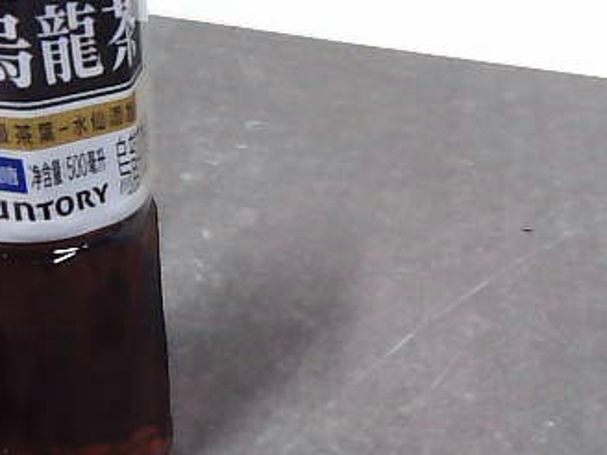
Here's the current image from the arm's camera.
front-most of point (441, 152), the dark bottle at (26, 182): the dark bottle at (26, 182)
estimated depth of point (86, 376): 23.3 centimeters
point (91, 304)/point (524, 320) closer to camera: point (91, 304)
